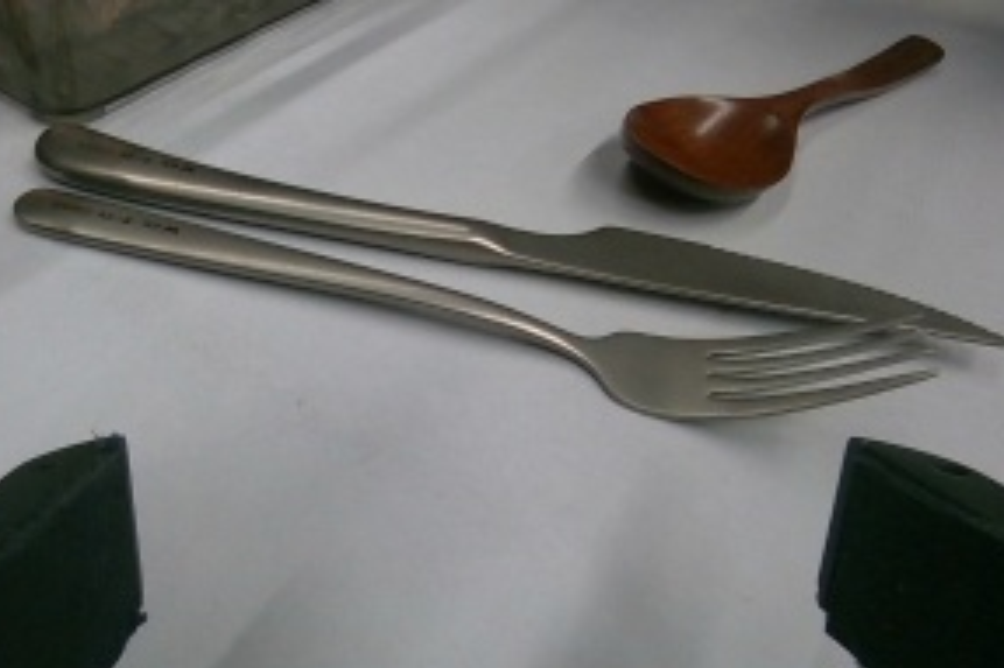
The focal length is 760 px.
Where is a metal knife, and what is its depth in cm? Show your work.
Pixel: (652, 264)
Edge pixels: (35, 150), (988, 329)
Apparent size = √((988 - 35)² + (329 - 150)²) = 970 px
Real size ≈ 22.9 cm
Depth = focal length × real size / apparent size = 760 × 22.9 / 970 = 17.9 cm
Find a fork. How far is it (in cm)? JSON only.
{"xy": [792, 372], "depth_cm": 17.1}
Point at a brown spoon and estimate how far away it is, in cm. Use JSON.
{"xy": [715, 145], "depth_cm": 20.5}
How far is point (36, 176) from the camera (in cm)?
18.0
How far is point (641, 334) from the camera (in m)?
0.171
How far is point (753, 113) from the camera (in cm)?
21.2
